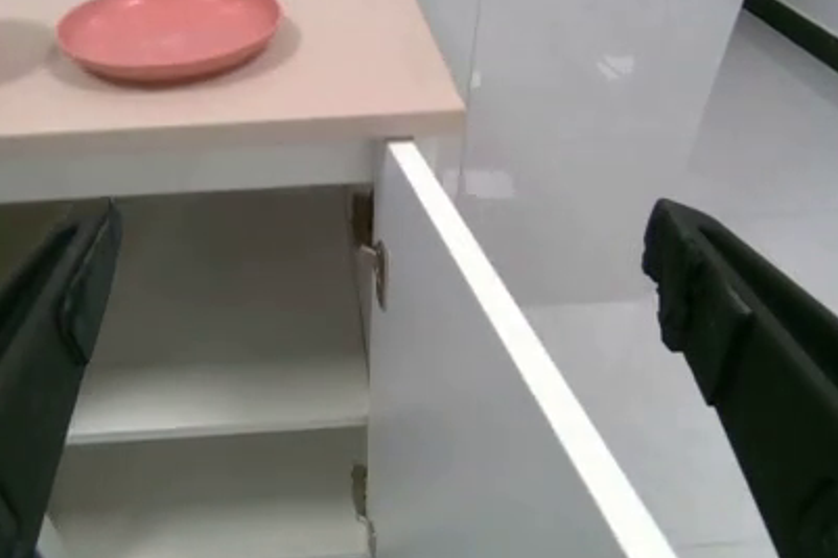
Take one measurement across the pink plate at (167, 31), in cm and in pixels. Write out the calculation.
Actual size ≈ 16.0 cm
Endpoints: (57, 31), (274, 31)
Size in pixels = 274 − 57 = 217 px
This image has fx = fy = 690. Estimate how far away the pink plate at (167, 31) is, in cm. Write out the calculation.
Distance from the camera = focal length × actual size / size in pixels = 690 × 16.0 / 217 = 50.9 cm
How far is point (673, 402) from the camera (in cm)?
113.8
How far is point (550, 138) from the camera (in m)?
1.149
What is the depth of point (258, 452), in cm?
93.6
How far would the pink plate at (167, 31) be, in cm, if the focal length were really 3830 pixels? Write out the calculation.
Distance from the camera = focal length × actual size / size in pixels = 3830 × 16.0 / 217 = 282.4 cm
